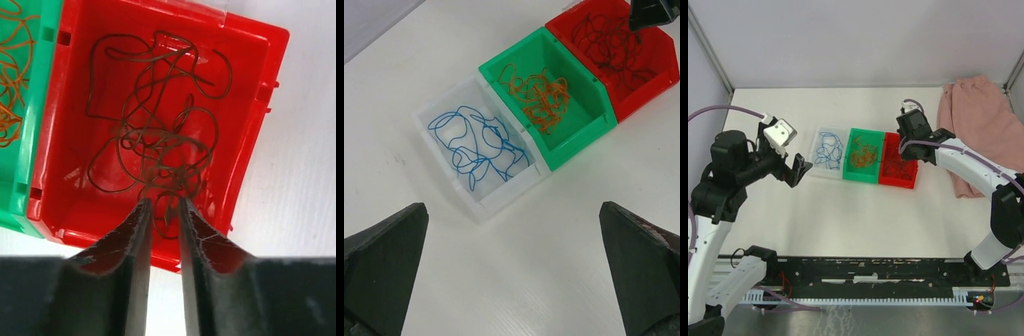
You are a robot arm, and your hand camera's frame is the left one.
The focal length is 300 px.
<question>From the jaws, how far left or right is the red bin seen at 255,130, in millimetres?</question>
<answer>Right 51 millimetres</answer>
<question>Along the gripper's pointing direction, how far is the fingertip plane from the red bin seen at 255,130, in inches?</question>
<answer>1.7 inches</answer>
